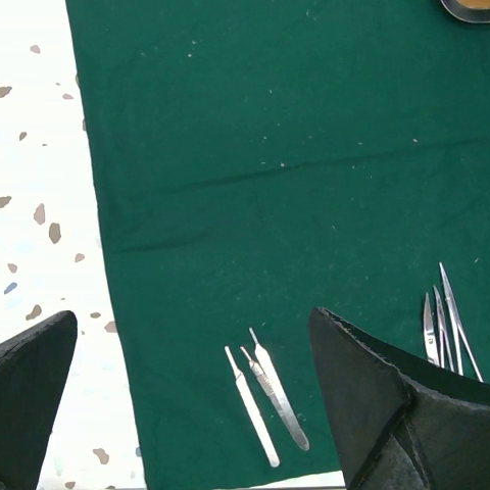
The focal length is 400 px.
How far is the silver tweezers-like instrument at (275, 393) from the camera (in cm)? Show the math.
Physical span ≈ 10.8 cm
Edge pixels: (254, 351), (304, 450)
Span in the image = sqrt((304 - 254)^2 + (450 - 351)^2) = 111 px
Distance from the camera = focal length * physical span / span in the image = 400 * 10.8 / 111 = 38.9 cm
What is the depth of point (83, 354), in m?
0.39
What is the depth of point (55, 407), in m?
0.13
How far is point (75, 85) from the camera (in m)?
0.38
